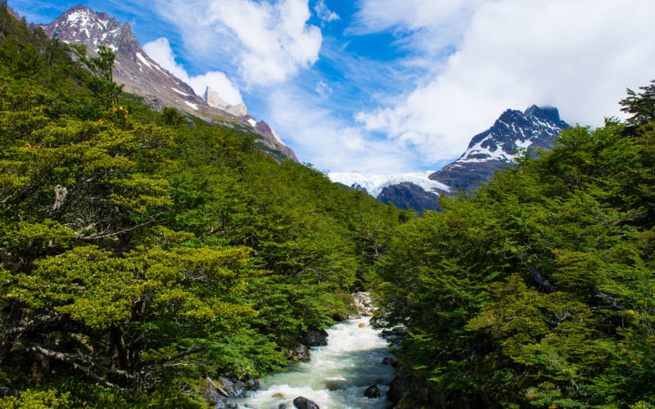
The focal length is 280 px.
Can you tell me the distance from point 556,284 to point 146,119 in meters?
42.3

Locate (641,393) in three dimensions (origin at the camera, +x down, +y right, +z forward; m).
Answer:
(4.92, 8.14, 7.21)

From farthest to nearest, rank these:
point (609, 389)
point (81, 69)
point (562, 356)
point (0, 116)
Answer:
point (81, 69) > point (0, 116) > point (562, 356) > point (609, 389)

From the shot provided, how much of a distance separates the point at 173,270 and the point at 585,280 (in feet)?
49.0

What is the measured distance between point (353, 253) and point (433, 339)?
28.3 meters

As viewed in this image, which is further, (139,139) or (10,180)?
(139,139)

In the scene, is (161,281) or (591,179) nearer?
(161,281)

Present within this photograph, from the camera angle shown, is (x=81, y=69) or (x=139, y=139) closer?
(x=139, y=139)

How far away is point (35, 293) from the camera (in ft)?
25.4

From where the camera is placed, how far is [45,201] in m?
11.4

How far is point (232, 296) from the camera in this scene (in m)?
14.4

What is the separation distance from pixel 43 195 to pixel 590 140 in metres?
32.2

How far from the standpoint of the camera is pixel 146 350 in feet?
45.7

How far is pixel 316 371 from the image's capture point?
20.1 m

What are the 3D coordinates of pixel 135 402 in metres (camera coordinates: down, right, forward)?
(6.71, -6.49, 9.40)

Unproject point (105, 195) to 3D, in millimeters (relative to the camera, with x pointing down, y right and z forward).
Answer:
(-420, -10851, 13570)

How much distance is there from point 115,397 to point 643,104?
129ft

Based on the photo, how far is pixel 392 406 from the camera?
15.5m

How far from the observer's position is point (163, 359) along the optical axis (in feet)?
37.9

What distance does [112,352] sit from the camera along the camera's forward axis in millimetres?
10828

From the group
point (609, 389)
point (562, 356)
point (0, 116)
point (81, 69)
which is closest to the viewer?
point (609, 389)

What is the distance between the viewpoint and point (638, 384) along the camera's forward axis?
23.9 feet

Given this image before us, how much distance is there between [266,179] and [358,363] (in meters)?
23.8
